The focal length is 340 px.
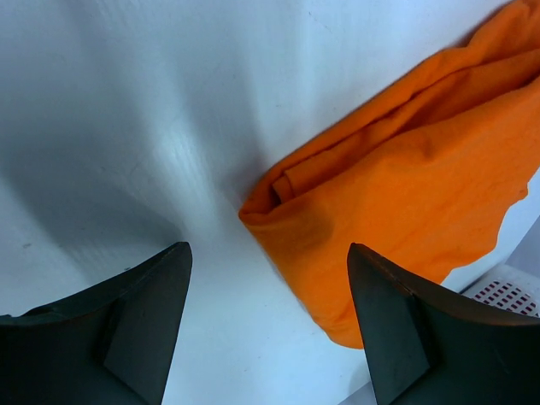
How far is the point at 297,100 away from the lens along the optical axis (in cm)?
13.8

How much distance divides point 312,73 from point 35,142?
0.322 ft

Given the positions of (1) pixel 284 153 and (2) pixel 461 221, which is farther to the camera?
(2) pixel 461 221

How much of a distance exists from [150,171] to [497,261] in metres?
0.60

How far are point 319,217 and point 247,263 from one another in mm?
59

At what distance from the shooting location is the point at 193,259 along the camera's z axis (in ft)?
0.54

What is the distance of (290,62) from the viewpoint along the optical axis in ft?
0.41

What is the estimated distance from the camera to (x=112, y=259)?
138 millimetres

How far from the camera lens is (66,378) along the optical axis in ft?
0.20

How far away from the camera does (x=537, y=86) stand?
15.7cm

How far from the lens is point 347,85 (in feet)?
0.48

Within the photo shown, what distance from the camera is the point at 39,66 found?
86 millimetres

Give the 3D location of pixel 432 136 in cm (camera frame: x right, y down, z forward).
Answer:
(7.4, -3.0, 15.1)

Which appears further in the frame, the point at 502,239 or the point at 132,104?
the point at 502,239

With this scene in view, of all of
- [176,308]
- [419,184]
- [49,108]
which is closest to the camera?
[49,108]

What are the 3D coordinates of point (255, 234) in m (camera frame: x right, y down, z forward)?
(-0.006, 0.015, 0.155)

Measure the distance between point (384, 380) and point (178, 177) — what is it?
9.9cm

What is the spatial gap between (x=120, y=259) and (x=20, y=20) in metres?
0.09

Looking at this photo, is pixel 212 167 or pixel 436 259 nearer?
pixel 212 167

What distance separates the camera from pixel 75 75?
9.1 cm

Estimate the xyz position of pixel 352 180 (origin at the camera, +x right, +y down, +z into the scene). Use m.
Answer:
(0.036, -0.010, 0.148)

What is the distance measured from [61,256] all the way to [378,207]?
0.14 meters

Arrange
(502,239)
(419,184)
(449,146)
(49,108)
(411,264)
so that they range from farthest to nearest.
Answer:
(502,239)
(411,264)
(419,184)
(449,146)
(49,108)
